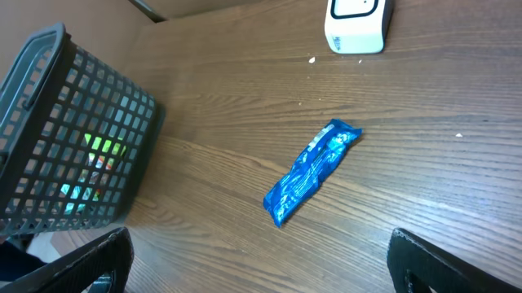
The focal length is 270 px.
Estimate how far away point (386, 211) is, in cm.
35.3
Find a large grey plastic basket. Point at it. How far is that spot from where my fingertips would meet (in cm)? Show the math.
Where the fingertips would meet: at (258, 242), depth: about 9.5 cm
Large grey plastic basket: at (78, 112), depth: about 52.9 cm
Ahead = object depth - fingertip depth = 52.9 - 9.5 = 43.4 cm
Right of the fingertips: about -36.3 cm
Down from the fingertips: about -10.1 cm
Distance = sqrt(ahead^2 + right^2 + down^2) = sqrt(43.4^2 + (-36.3)^2 + (-10.1)^2) = 57.5 cm
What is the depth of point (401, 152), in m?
0.37
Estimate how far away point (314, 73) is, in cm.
48.7
